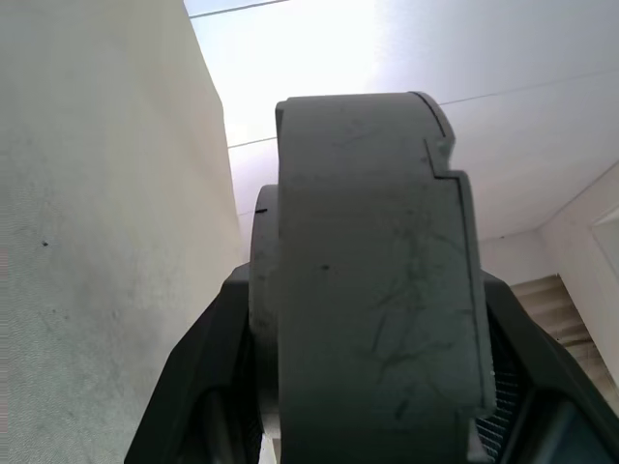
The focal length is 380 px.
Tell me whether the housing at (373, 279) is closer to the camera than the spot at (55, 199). yep
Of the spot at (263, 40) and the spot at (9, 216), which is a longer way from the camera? The spot at (263, 40) lies farther out.
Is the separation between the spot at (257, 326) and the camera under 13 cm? yep
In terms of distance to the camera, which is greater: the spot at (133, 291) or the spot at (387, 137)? The spot at (133, 291) is further.
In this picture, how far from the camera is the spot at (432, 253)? Its depth is about 6.2 cm.
